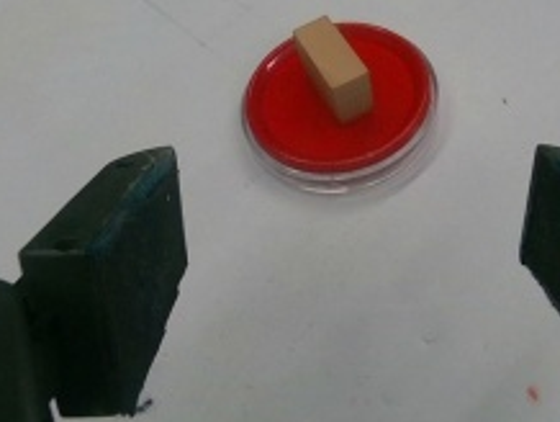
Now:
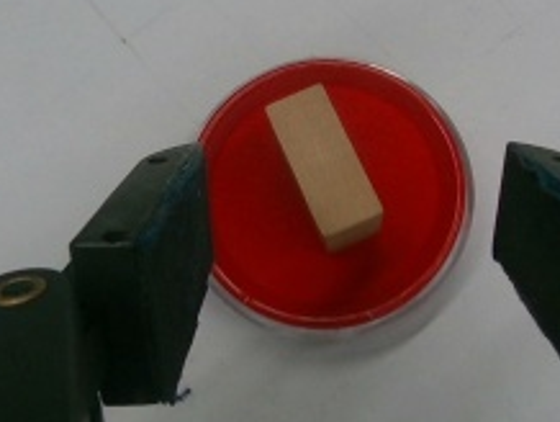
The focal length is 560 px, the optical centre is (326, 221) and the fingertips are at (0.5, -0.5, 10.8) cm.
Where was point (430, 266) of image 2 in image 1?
[408, 127]
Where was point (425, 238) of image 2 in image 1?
[404, 111]
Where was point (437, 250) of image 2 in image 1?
[413, 115]
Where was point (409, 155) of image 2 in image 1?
[392, 68]
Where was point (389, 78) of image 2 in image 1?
[375, 27]
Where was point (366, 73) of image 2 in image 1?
[359, 26]
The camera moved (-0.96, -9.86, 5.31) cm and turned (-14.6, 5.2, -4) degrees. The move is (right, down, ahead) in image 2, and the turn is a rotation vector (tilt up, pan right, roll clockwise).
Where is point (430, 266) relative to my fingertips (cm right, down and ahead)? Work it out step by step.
Same point in image 1: (408, 127)
Lens distortion: small
Corrected for the turn = (408, 127) rotated by (14.6, -5.2, 4) degrees = (373, -23)
Disparity in y = -23 - 266 = -289 px
Pixels from centre = -23 - 221 = -244 px
Depth = (focal length * move down - pixels from centre * move ahead) / disparity = (560 * (-9.86) - (-244) * 5.31) / (-289) = (-5521.6 - (-1295.64)) / (-289) = -4225.96 / (-289) = 14.6 cm
Right of the camera = (x - centre x) * depth / focal length = (430 - 326) * 14.6 / 560 = 2.7 cm
Down from the camera = (y - centre y) * depth / focal length = (266 - 221) * 14.6 / 560 = 1.2 cm
From the fingertips = (right, down, depth) - fingertips = (2.7, 1.2, 14.6) - (0.5, -0.5, 10.8) = (2.2, 1.7, 3.8) cm
Between the fingers? no
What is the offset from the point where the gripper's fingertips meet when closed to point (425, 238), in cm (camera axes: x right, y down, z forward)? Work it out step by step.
Same point in image 1: (404, 111)
Lens distortion: small
Corrected for the turn = (404, 111) rotated by (14.6, -5.2, 4) degrees = (370, -42)
Disparity in y = -42 - 238 = -280 px
Pixels from centre = -42 - 221 = -263 px
Depth = (focal length * move down - pixels from centre * move ahead) / disparity = (560 * (-9.86) - (-263) * 5.31) / (-280) = (-5521.6 - (-1396.53)) / (-280) = -4125.07 / (-280) = 14.7 cm
Right of the camera = (x - centre x) * depth / focal length = (425 - 326) * 14.7 / 560 = 2.6 cm
Down from the camera = (y - centre y) * depth / focal length = (238 - 221) * 14.7 / 560 = 0.4 cm
From the fingertips = (right, down, depth) - fingertips = (2.6, 0.4, 14.7) - (0.5, -0.5, 10.8) = (2.1, 0.9, 3.9) cm
Between the fingers? no
